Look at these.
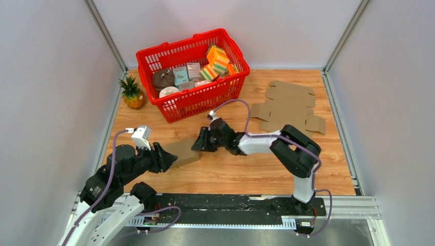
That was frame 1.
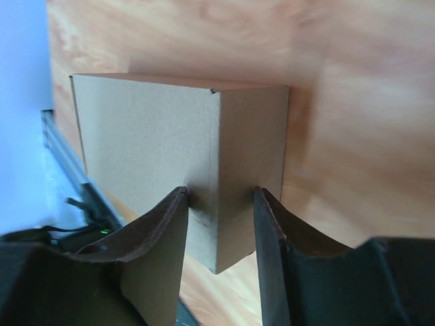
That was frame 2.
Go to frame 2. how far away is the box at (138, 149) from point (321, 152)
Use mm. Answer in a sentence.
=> It comes to 109 millimeters.
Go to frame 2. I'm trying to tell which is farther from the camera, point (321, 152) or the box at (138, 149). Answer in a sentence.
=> The box at (138, 149) is deeper.
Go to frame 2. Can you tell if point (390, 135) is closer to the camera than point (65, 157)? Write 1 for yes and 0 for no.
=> 1
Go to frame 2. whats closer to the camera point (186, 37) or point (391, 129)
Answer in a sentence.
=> Point (391, 129) is closer.
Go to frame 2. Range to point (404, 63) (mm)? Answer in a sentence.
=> I'd estimate 109 millimeters.
